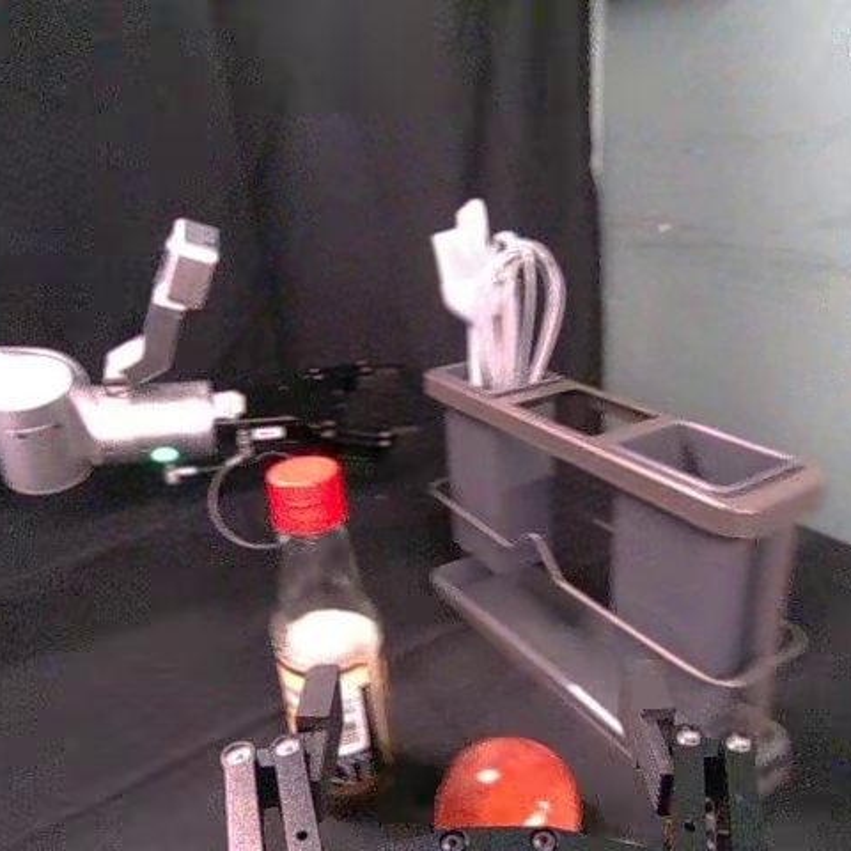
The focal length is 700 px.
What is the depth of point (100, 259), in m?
0.83
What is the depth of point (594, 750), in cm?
35.8
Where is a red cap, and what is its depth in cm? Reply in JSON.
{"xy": [305, 486], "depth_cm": 27.6}
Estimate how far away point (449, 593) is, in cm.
47.2
